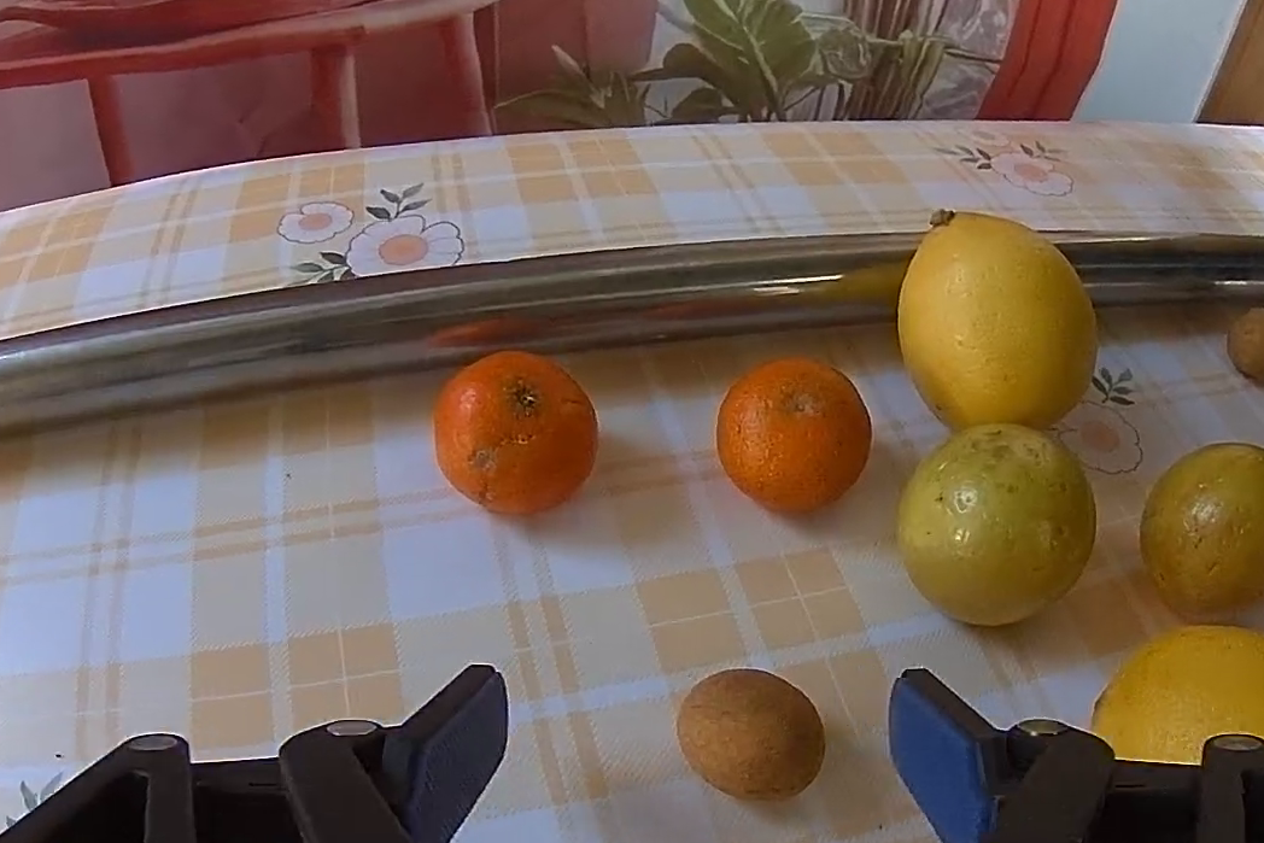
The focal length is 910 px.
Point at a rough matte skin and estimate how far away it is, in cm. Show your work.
Location: (750, 732)
Endpoints: (677, 735), (825, 735)
Size in pixels = 825 − 677 = 148 px
Actual size ≈ 2.9 cm
Depth = focal length × actual size / size in pixels = 910 × 2.9 / 148 = 17.8 cm
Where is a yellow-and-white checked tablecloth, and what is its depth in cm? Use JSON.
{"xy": [109, 621], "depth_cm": 17.7}
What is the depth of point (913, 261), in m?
0.23
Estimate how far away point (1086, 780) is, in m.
0.09
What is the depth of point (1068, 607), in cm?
21.3
